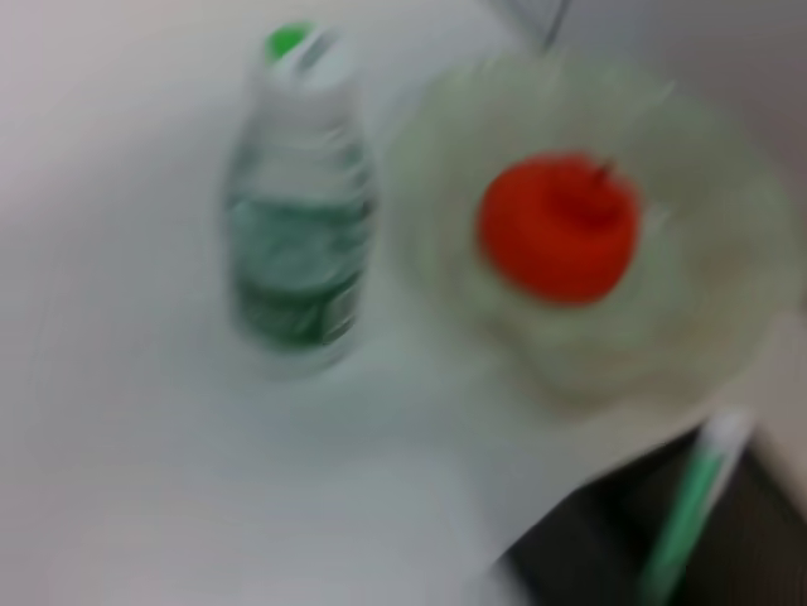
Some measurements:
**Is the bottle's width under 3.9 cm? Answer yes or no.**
No.

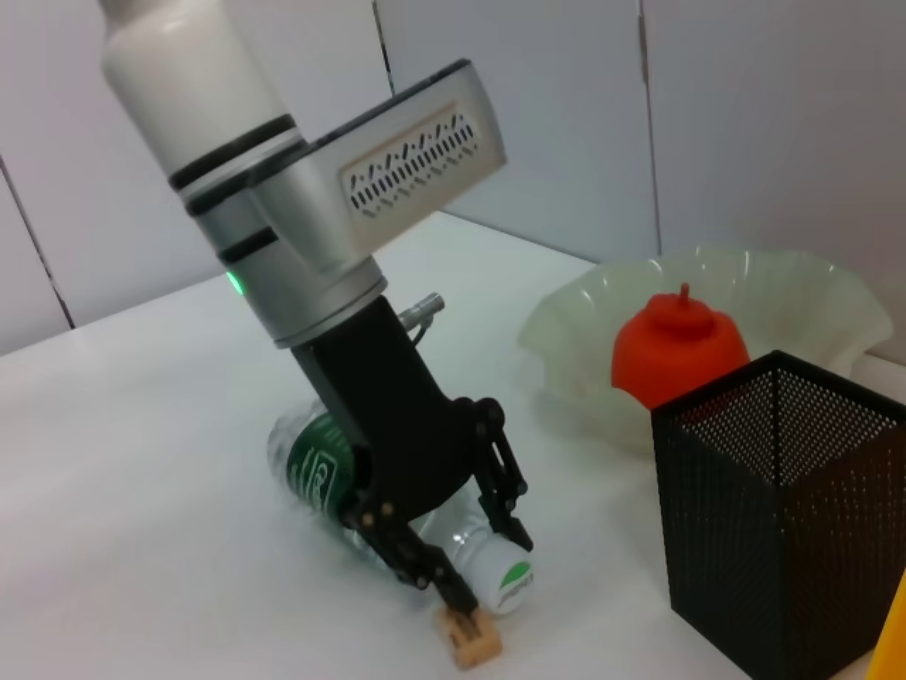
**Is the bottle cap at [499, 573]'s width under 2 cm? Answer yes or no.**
No.

